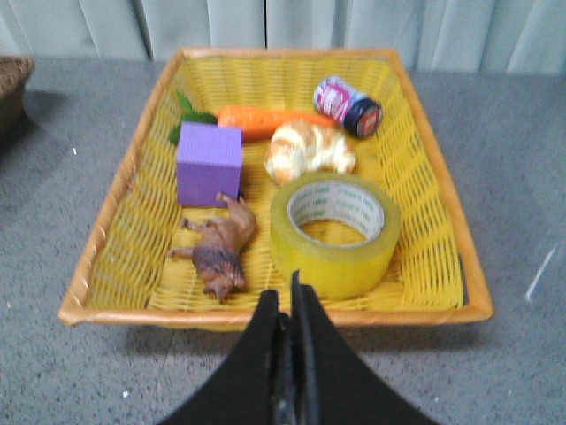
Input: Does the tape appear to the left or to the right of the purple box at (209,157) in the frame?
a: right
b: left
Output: a
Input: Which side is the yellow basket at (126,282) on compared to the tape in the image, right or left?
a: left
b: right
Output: a
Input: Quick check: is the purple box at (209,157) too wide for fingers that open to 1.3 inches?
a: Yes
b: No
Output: a
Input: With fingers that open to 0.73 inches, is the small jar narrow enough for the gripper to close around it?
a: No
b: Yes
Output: a
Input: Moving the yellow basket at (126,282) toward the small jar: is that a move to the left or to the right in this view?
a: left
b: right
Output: b
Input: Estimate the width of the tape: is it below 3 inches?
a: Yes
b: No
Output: b
